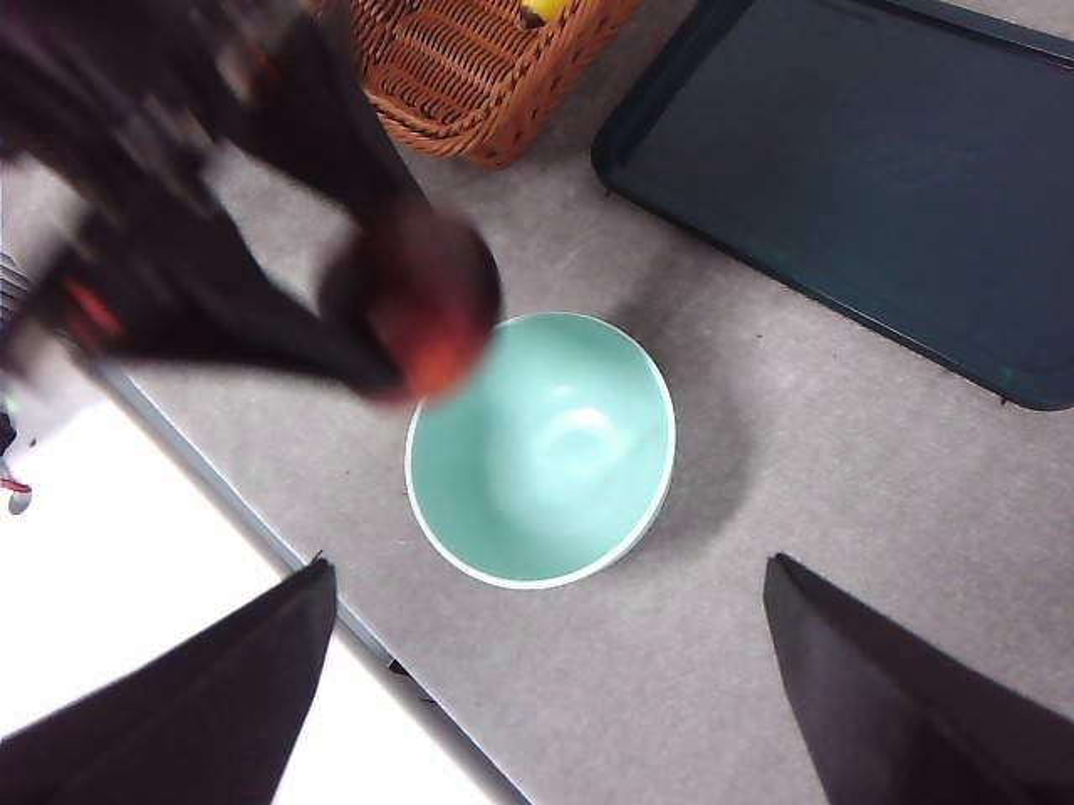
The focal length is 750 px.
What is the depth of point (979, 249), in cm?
33.4
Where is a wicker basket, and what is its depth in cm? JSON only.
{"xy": [460, 83], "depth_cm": 46.5}
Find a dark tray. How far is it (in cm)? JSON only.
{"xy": [870, 150], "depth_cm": 36.7}
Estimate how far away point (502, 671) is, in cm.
34.5
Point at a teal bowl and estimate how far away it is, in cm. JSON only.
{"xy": [539, 470], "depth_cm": 36.6}
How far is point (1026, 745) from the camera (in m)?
0.071
